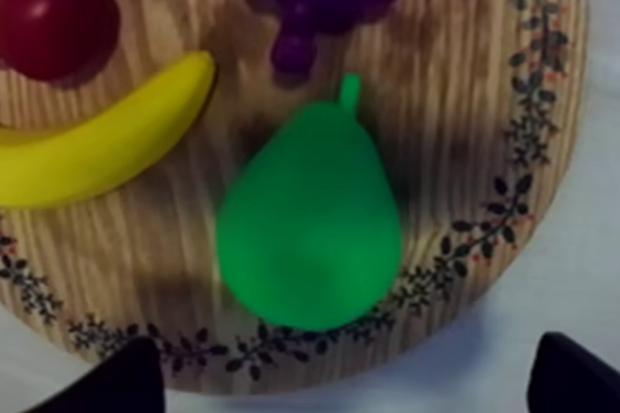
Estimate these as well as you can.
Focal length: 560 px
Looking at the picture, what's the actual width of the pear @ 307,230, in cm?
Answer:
6.9 cm
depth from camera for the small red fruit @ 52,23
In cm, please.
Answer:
18.0 cm
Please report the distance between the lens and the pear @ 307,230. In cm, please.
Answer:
19.6 cm
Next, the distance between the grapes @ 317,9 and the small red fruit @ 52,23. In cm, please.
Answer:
10.3 cm
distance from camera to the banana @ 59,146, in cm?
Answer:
20.3 cm
